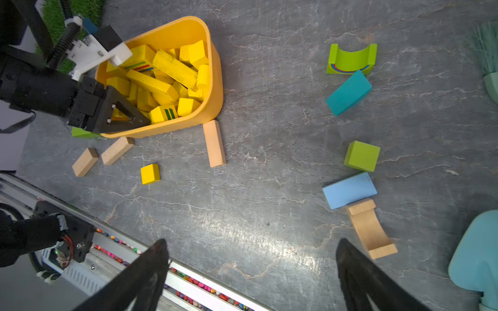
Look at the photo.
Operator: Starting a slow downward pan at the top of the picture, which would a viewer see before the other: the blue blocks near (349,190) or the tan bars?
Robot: The tan bars
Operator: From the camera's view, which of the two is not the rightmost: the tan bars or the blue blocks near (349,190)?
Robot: The tan bars
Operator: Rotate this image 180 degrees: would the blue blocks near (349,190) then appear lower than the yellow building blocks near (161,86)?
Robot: No
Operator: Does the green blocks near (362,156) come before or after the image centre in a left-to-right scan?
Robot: After
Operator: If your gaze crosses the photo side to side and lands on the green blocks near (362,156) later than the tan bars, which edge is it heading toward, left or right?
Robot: Right
